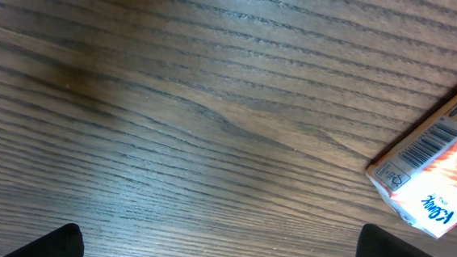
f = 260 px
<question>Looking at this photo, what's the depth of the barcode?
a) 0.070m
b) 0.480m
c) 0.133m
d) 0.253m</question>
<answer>c)</answer>
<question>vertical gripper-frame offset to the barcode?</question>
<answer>Up by 0.018m.</answer>
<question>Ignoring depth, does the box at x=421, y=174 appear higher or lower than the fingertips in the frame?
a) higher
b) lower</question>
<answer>a)</answer>
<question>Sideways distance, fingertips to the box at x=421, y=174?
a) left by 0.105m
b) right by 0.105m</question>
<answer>b)</answer>
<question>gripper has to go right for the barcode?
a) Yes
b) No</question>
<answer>a)</answer>
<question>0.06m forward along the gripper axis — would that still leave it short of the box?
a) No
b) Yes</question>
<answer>a)</answer>
